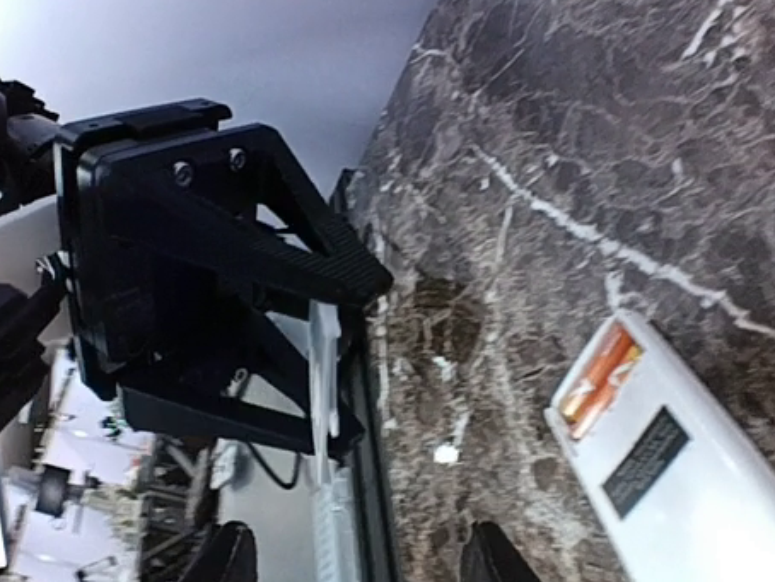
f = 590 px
What distance along the pointing axis separates the jaws from the black label, in inches?

About 2.2 inches along the axis.

What's the horizontal offset of the black label from the tool tip in this view, in inches?

Approximately 3.6 inches right.

